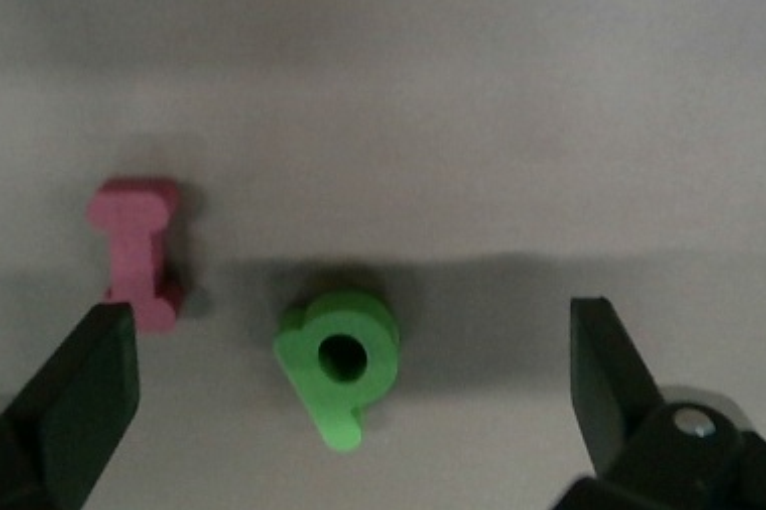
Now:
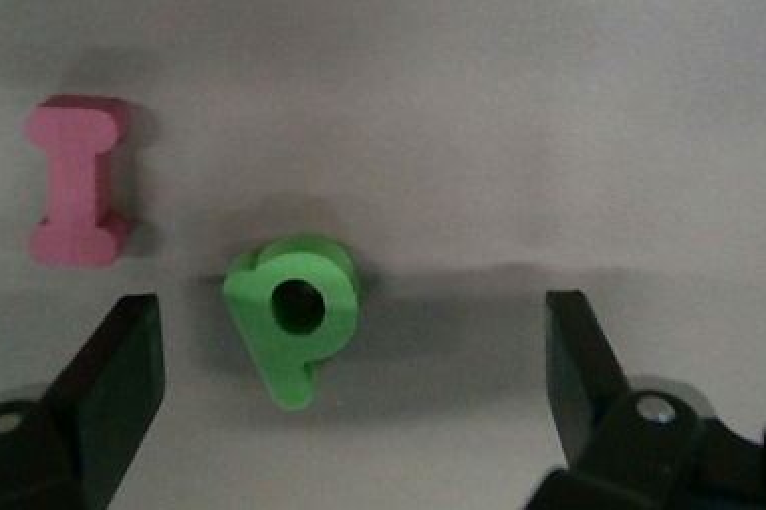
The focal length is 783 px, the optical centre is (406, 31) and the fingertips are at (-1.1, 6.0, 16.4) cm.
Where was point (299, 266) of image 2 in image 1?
[342, 321]
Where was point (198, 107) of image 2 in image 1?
[241, 177]
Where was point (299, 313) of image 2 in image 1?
[344, 362]
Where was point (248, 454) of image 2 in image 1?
[304, 489]
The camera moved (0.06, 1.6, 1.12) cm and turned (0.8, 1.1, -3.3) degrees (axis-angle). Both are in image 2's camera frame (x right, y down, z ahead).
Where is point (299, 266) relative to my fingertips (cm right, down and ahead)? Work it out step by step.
In image 1: (342, 321)
Lens distortion: small
Without the rotation = (342, 321) rotated by (-0.8, -1.1, 3.3) degrees = (309, 329)
Shift in y = 329 - 266 = 63 px
Pixels from centre = 329 - 31 = 298 px
Depth = (focal length * move down - pixels from centre * move ahead) / shift = (783 * 1.6 - 298 * 1.12) / 63 = (1252.8 - 333.76) / 63 = 919.04 / 63 = 14.6 cm
Right of the camera = (x - centre x) * depth / focal length = (299 - 406) * 14.6 / 783 = -2.0 cm
Down from the camera = (y - centre y) * depth / focal length = (266 - 31) * 14.6 / 783 = 4.4 cm
From the fingertips = (right, down, depth) - fingertips = (-2.0, 4.4, 14.6) - (-1.1, 6.0, 16.4) = (-0.9, -1.6, -1.8) cm
Between the fingers? no
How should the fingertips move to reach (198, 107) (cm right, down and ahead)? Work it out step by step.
In image 1: (241, 177)
Lens distortion: small
Without the rotation = (241, 177) rotated by (-0.8, -1.1, 3.3) degrees = (216, 179)
Shift in y = 179 - 107 = 72 px
Pixels from centre = 179 - 31 = 148 px
Depth = (focal length * move down - pixels from centre * move ahead) / shift = (783 * 1.6 - 148 * 1.12) / 72 = (1252.8 - 165.76) / 72 = 1087.04 / 72 = 15.1 cm
Right of the camera = (x - centre x) * depth / focal length = (198 - 406) * 15.1 / 783 = -4.0 cm
Down from the camera = (y - centre y) * depth / focal length = (107 - 31) * 15.1 / 783 = 1.5 cm
From the fingertips = (right, down, depth) - fingertips = (-4.0, 1.5, 15.1) - (-1.1, 6.0, 16.4) = (-2.9, -4.5, -1.3) cm
Between the fingers? no
